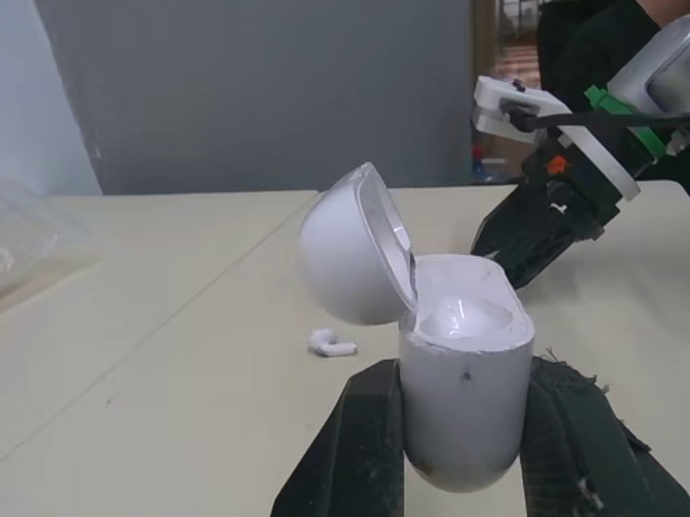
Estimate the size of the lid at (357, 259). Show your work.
Real span ~ 2.2 cm
Opposite edges: (327, 191), (385, 322)
Apparent span = sqrt((385 - 327)**2 + (322 - 191)**2) = 143 px
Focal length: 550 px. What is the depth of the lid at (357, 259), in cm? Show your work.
Distance = focal length * real span / apparent span = 550 * 2.2 / 143 = 8.5 cm
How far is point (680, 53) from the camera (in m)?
0.286
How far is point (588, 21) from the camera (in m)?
0.810
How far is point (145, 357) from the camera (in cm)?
33.9
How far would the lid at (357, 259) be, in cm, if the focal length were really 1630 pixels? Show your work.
Distance = focal length * real span / apparent span = 1630 * 2.2 / 143 = 25.1 cm
